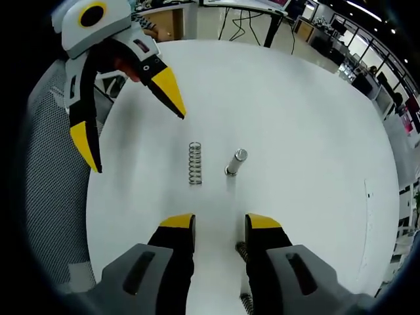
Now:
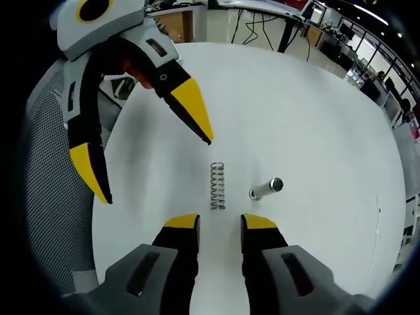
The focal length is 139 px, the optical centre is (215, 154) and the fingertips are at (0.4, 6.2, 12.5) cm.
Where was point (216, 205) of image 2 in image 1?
[193, 181]
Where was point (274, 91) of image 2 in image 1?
[254, 82]
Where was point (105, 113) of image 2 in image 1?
[99, 108]
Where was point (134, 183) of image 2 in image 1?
[124, 165]
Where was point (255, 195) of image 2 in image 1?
[230, 171]
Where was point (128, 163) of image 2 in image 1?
[118, 148]
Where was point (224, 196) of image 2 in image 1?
[200, 172]
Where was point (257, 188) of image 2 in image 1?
[230, 163]
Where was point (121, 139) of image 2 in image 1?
[112, 130]
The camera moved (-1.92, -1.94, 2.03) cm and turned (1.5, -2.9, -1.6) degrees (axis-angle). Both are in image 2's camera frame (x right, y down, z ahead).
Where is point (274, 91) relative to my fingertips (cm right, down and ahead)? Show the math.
Same point in image 1: (254, 82)
Lens distortion: too large to triangulate
Estimated depth ≈ 22.9 cm
Right of the camera ≈ 11.3 cm
Down from the camera ≈ -12.0 cm
From the fingertips = (right, down, depth) − fingertips = (11.3, -12.0, 22.9) − (0.4, 6.2, 12.5) = (10.9, -18.2, 10.4) cm
Between the fingers? no
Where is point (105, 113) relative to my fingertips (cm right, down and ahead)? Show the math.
Same point in image 1: (99, 108)
Lens distortion: too large to triangulate
Estimated depth ≈ 17.8 cm
Right of the camera ≈ -19.2 cm
Down from the camera ≈ -7.1 cm
From the fingertips = (right, down, depth) − fingertips = (-19.2, -7.1, 17.8) − (0.4, 6.2, 12.5) = (-19.6, -13.3, 5.3) cm
Between the fingers? no
